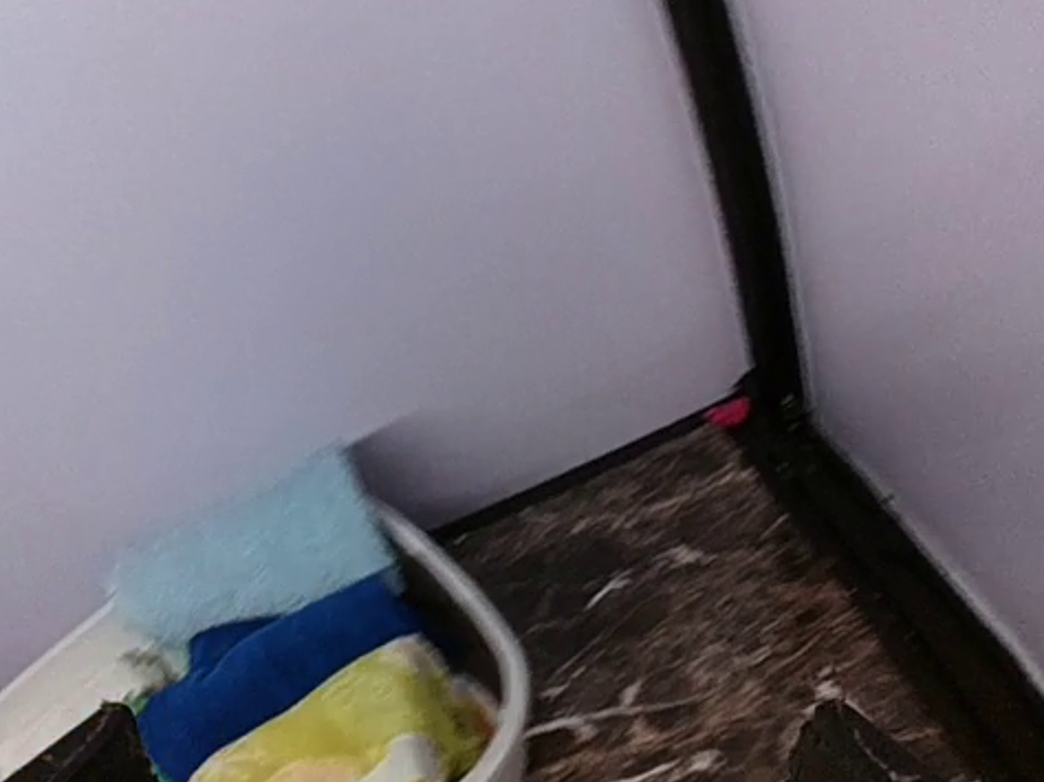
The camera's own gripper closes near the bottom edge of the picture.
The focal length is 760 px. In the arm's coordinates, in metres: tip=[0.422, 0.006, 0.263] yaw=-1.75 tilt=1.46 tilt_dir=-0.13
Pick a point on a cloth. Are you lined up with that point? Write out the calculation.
Cloth: at (276, 549)
Spot straight below the gripper: below the picture
Offset right in the picture ~ -0.165 m
Offset up in the picture ~ 0.221 m
Picture right, in the arm's axes = (cos(yaw), sin(yaw)) = (cos(-1.75), sin(-1.75)) = (-0.178, -0.984)
Picture up, in the arm's axes = (-sin(yaw), cos(yaw)) = (0.984, -0.178)
Move = offset right * picture right + offset up * picture up = -0.165 * (-0.178, -0.984) + 0.221 * (0.984, -0.178) = (0.247, 0.123) m
Goal = tip + move = (0.422, 0.006) + (0.247, 0.123) = (0.669, 0.129) m
Length of the move = sqrt(0.247**2 + 0.123**2) = 0.276 m
Lined up (within 0.02 m)? 0.276 >= 0.02, so no
